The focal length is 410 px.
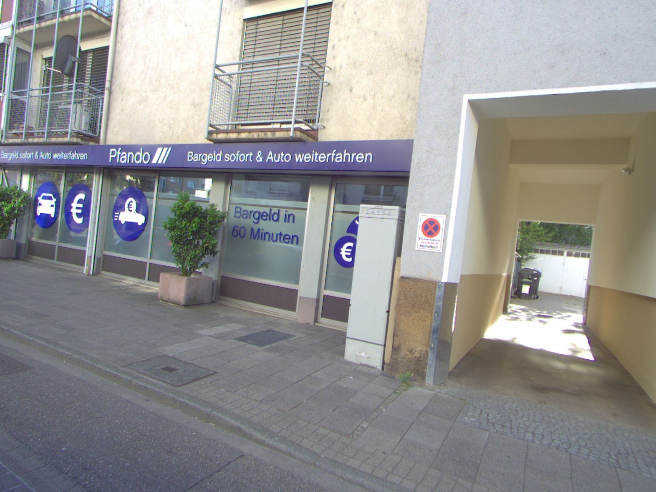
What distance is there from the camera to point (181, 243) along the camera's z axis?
7.21m

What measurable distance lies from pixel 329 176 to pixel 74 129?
6.48 metres

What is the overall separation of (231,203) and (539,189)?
33.8ft

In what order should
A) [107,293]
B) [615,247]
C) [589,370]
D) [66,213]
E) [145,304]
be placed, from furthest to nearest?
[66,213] → [615,247] → [107,293] → [145,304] → [589,370]

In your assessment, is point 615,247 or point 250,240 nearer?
point 250,240

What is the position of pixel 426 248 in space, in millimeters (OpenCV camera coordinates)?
(1107, 23, 4650)

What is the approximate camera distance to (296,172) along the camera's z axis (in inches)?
270

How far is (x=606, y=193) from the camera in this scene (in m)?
11.2

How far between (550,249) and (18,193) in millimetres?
27655

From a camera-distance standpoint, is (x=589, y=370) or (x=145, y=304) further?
(x=145, y=304)

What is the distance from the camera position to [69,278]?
8911 millimetres

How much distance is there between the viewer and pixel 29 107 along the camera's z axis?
36.0 ft

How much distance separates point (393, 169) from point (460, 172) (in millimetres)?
1450

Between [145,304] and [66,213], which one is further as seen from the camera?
[66,213]

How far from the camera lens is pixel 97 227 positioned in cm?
954

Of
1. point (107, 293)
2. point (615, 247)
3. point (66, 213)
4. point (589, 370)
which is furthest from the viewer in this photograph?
point (66, 213)

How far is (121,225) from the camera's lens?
939cm

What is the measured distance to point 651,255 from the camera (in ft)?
19.1

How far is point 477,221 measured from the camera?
592 cm

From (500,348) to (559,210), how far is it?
782cm

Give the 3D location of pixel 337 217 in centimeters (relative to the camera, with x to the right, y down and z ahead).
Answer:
(16, -46, 703)

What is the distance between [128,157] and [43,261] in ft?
14.7

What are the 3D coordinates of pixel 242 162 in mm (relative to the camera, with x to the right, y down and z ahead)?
(-1475, -1388, 7117)
